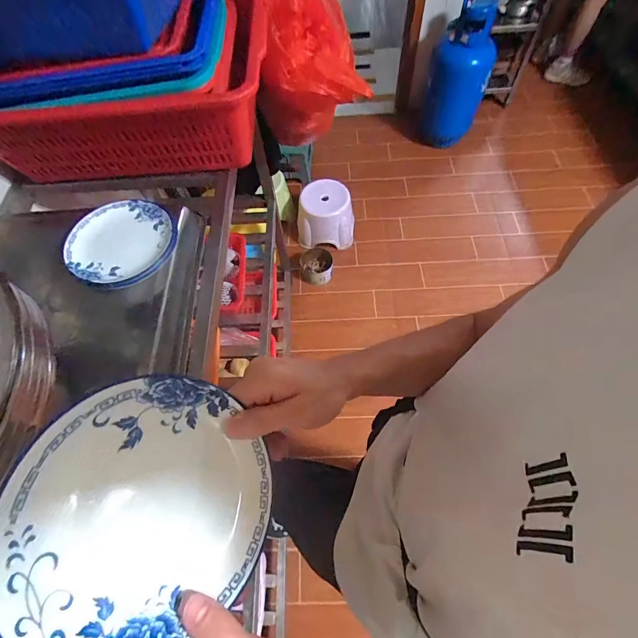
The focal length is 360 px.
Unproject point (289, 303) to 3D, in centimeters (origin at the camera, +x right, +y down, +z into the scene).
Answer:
(-13.2, -6.8, 158.1)

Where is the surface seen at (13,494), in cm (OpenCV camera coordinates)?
(-15.7, 9.0, 18.4)

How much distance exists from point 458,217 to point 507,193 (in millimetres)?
289

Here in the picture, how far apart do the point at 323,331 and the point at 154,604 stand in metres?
1.376

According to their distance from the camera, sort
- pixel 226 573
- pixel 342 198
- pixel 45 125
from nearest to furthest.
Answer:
pixel 226 573 → pixel 45 125 → pixel 342 198

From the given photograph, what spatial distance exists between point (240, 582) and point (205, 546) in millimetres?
34

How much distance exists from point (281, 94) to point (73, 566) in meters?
0.838

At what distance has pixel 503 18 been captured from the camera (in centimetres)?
186.8

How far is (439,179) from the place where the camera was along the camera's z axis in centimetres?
184.4

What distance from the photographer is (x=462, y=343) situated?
396 millimetres

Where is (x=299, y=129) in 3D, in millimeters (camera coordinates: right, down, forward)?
(-51, -494, 926)

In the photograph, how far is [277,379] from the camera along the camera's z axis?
27.6 cm

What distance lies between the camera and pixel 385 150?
7.473 ft

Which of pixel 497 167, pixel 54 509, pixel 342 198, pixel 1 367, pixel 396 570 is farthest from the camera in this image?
pixel 497 167

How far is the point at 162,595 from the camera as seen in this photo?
0.222 m

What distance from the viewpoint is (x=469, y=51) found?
177.0cm

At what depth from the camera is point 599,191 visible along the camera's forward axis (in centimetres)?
185.7

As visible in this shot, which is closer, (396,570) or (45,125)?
(396,570)

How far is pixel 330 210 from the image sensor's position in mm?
1628

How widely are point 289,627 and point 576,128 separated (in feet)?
8.983

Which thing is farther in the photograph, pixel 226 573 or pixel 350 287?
pixel 350 287

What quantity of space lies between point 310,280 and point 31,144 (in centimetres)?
116.4

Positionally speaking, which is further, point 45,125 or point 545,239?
point 545,239
